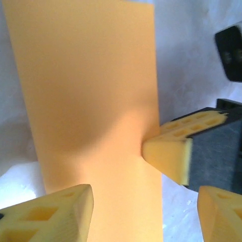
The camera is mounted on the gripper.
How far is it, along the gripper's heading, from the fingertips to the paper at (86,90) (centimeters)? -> Roughly 5.0cm.
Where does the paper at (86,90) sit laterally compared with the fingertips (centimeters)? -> Probably 3.7cm to the left.
